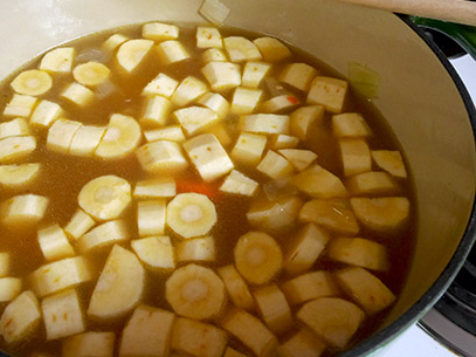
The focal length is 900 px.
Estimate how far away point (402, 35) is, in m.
0.45
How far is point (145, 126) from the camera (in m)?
0.47
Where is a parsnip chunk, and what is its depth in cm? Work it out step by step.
Position in the image: (332, 320)
Endpoints: (298, 310), (358, 327)
Apparent span = √((358 − 298)² + (327 − 310)²) = 62 px
Real span ≈ 2.7 cm
Depth = focal length × real span / apparent span = 900 × 2.7 / 62 = 39.2 cm
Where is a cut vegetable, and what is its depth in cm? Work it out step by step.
Position in the image: (117, 286)
Endpoints: (103, 318), (131, 252)
Apparent span = √((131 − 103)² + (318 − 252)²) = 72 px
Real span ≈ 3.3 cm
Depth = focal length × real span / apparent span = 900 × 3.3 / 72 = 41.2 cm
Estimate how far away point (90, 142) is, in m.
0.46
